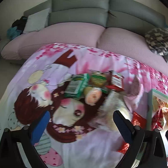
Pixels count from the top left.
Pixel (66, 154) has a depth from the camera of 5.1 inches.
The camera sees the green box near (76, 85) at a depth of 7.8 inches.
From the lens, the round cake pack near (93, 95) is about 7.6 inches away.
From the camera's viewpoint, the farther of pixel (87, 62) and the red box near (116, 80) is pixel (87, 62).
